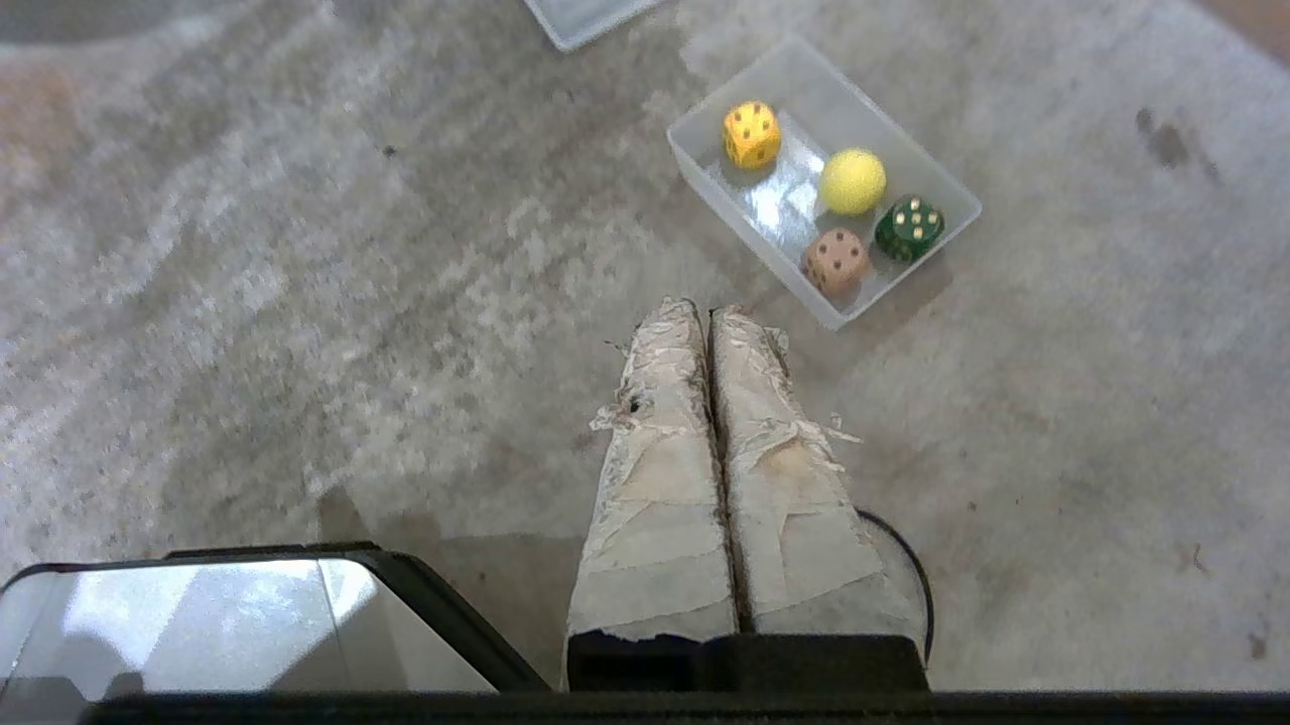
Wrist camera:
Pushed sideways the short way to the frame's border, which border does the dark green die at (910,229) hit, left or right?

right

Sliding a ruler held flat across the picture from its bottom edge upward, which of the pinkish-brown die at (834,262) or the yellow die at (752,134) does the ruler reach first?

the pinkish-brown die

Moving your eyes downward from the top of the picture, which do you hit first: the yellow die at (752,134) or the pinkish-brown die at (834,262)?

the yellow die

